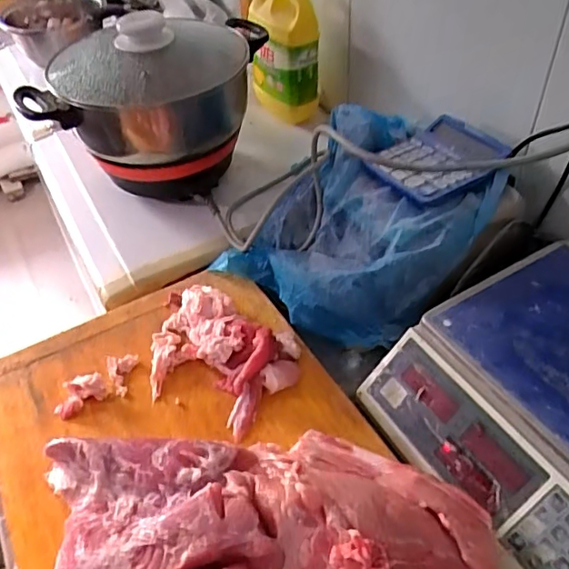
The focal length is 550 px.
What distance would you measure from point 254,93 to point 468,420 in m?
0.755

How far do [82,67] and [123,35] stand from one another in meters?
0.068

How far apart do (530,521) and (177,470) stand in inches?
12.38

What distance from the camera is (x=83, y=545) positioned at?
18.75 inches

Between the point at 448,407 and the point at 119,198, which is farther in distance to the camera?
the point at 119,198

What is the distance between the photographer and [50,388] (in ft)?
2.029

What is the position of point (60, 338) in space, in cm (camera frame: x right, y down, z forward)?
(-27.5, 6.6, 67.8)

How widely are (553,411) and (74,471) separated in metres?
0.447

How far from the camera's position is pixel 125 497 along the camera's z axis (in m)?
0.494

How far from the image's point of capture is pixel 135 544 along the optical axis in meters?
0.446

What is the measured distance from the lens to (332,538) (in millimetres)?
445

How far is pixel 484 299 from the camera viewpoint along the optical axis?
603mm

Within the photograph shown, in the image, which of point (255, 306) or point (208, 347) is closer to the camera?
point (208, 347)

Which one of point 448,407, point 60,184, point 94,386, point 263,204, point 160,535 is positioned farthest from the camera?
point 60,184

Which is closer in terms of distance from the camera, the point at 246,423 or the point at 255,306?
the point at 246,423

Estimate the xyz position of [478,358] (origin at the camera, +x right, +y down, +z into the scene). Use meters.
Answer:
(0.195, 0.074, 0.555)

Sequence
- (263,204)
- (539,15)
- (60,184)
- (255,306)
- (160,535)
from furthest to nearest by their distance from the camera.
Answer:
(539,15)
(60,184)
(263,204)
(255,306)
(160,535)

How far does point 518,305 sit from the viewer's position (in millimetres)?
593

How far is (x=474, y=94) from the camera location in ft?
4.047

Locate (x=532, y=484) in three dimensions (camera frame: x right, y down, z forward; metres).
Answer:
(0.221, 0.178, 0.493)

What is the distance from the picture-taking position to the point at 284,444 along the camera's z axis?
561mm

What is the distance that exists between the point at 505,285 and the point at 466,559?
0.294m

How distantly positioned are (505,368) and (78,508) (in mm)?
428
